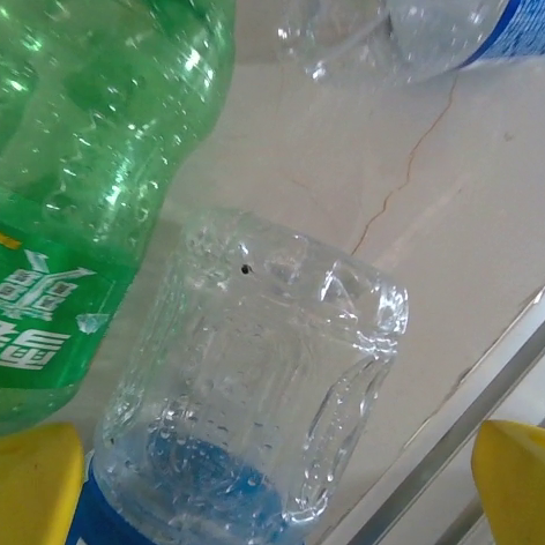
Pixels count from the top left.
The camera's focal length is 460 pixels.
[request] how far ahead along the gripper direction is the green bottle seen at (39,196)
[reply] About 1.7 cm.
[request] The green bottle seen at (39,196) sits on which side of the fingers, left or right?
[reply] Left, as far as I can tell.
